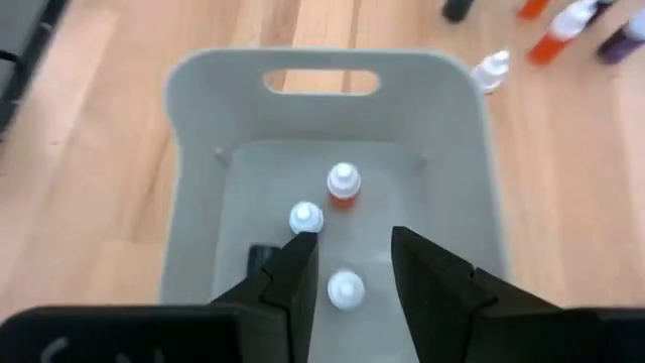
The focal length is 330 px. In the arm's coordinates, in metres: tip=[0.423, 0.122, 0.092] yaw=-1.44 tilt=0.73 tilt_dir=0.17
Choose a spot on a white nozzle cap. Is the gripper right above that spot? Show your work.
White nozzle cap: at (305, 216)
Spot straight below the gripper: (347, 268)
Error right in the picture ~ -0.023 m
Error up in the picture ~ 0.026 m
Picture right, in the arm's axes = (cos(yaw), sin(yaw)) = (cos(-1.44), sin(-1.44)) = (0.130, -0.991)
Picture up, in the arm's axes = (-sin(yaw), cos(yaw)) = (0.991, 0.130)
Move = error right * picture right + error up * picture up = -0.023 * (0.130, -0.991) + 0.026 * (0.991, 0.130) = (0.023, 0.026) m
New position = tip + move = (0.423, 0.122) + (0.023, 0.026) = (0.446, 0.148) m
Distance to move = sqrt(0.023**2 + 0.026**2) = 0.035 m
Lined up (within 0.02 m)? 0.035 >= 0.02, so no
